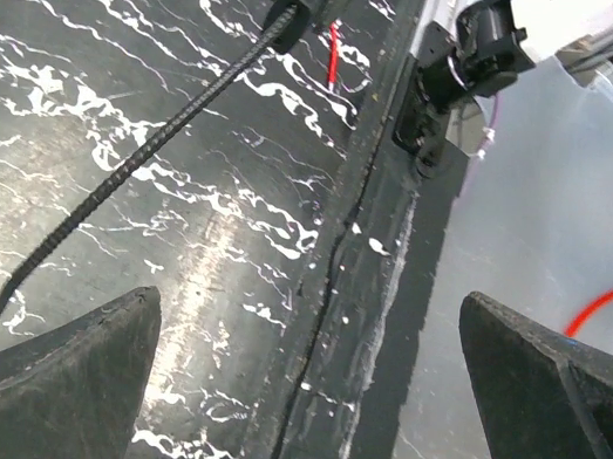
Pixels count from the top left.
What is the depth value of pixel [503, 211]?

It's roughly 65.9 cm from the lens.

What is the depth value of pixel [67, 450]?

It's roughly 9.5 cm from the lens.

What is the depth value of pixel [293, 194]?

It's roughly 50.6 cm from the lens.

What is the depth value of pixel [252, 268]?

It's roughly 46.5 cm from the lens.

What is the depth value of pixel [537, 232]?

It's roughly 68.5 cm from the lens.

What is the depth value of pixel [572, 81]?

It's roughly 81.9 cm from the lens.

